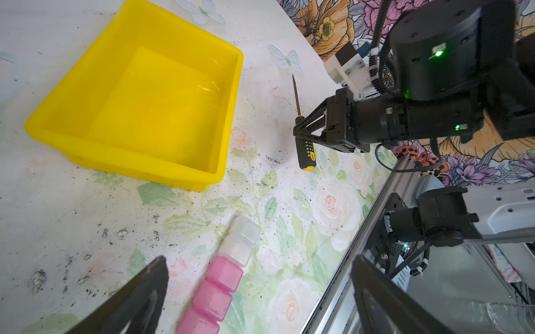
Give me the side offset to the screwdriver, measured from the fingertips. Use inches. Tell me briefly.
That's 3 inches right.
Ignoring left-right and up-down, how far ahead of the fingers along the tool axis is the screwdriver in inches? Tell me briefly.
That'd be 9 inches.
